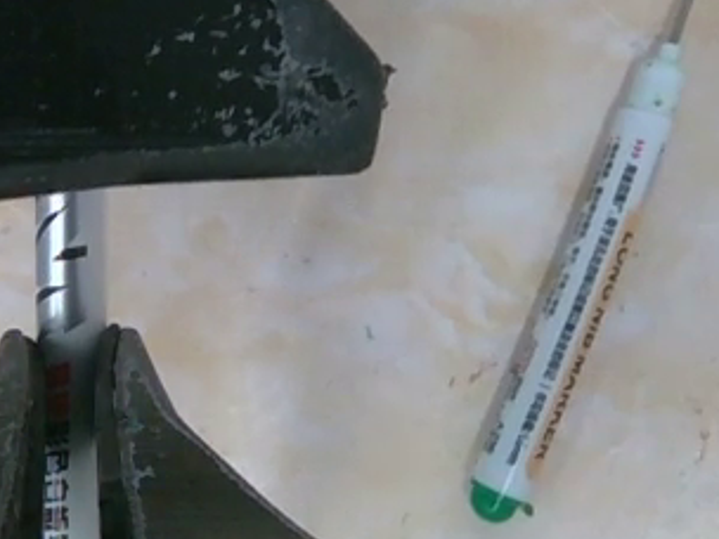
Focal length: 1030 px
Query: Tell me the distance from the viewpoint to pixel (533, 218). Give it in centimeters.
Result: Roughly 24.4 centimeters.
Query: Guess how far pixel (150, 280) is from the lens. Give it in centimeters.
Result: Roughly 25.1 centimeters.
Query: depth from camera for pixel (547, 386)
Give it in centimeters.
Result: Roughly 23.8 centimeters.
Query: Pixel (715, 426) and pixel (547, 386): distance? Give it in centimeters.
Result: Roughly 3.4 centimeters.
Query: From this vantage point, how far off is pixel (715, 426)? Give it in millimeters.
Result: Roughly 239 millimeters.
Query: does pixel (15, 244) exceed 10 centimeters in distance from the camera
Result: Yep.
